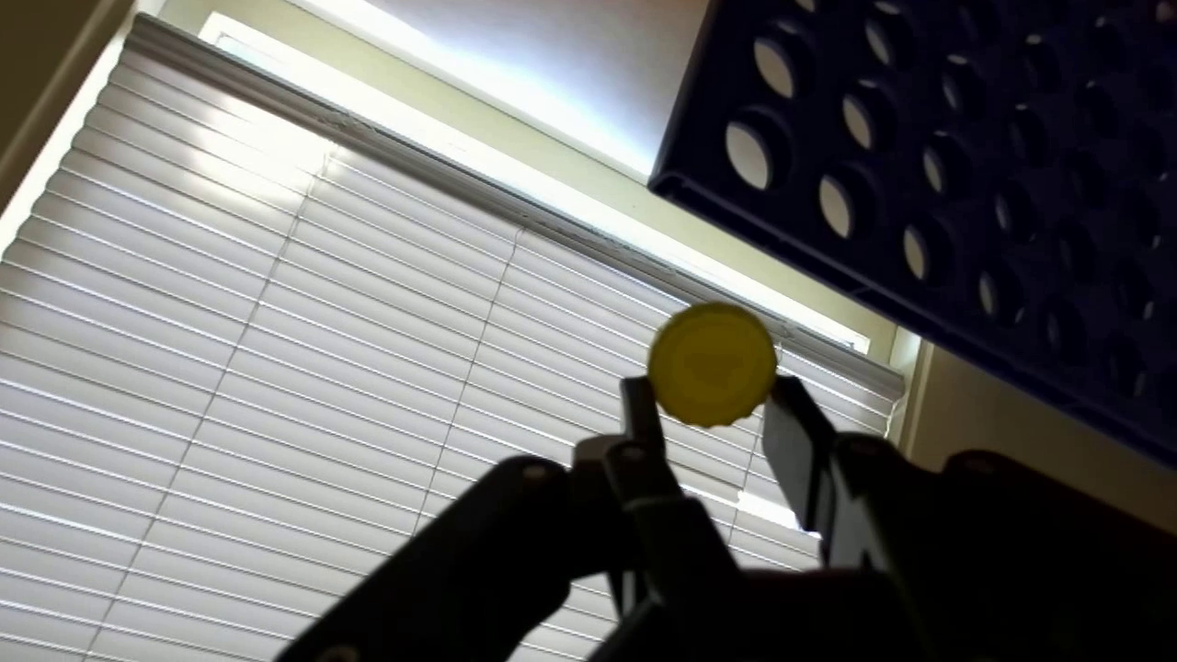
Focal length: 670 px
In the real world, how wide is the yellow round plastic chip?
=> It measures about 0.030 m.
